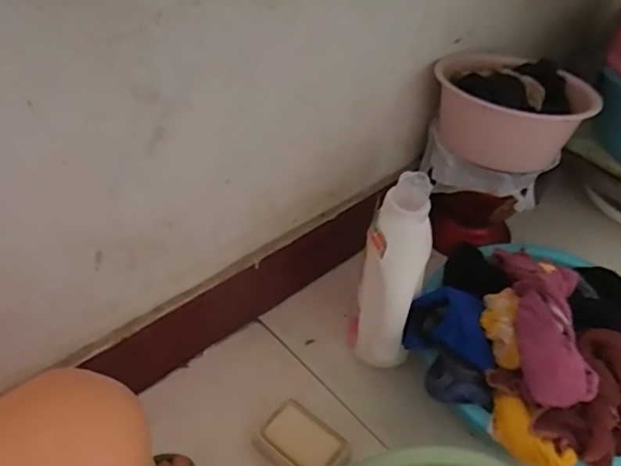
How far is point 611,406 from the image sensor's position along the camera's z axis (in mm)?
603

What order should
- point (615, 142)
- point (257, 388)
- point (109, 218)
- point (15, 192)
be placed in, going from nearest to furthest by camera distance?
point (15, 192) < point (109, 218) < point (257, 388) < point (615, 142)

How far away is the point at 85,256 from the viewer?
2.065ft

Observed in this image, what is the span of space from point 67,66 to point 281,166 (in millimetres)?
345

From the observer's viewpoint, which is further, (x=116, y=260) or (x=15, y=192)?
(x=116, y=260)

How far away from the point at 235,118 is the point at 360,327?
13.22 inches

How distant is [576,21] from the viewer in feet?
3.66

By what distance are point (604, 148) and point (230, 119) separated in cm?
74.6

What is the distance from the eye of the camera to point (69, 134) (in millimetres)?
532

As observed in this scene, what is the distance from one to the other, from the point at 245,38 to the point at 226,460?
543 mm

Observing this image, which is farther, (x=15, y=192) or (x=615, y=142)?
(x=615, y=142)

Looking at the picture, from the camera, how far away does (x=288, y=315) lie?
35.90 inches

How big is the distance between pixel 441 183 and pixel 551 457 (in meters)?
0.48

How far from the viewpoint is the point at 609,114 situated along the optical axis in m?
0.99

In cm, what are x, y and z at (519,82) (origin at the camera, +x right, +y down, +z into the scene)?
(33.6, -24.2, 85.8)

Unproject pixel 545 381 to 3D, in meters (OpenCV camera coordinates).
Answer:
(0.262, 0.166, 0.596)

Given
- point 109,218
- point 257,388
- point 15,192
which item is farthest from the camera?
point 257,388

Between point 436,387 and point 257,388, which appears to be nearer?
point 436,387

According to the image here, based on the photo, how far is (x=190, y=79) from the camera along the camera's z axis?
0.59 meters

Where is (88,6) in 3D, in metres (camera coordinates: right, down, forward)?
(-0.181, -0.184, 0.435)

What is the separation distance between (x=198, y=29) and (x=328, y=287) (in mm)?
523

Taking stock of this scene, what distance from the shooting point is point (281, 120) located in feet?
2.36

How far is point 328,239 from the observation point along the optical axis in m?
0.91
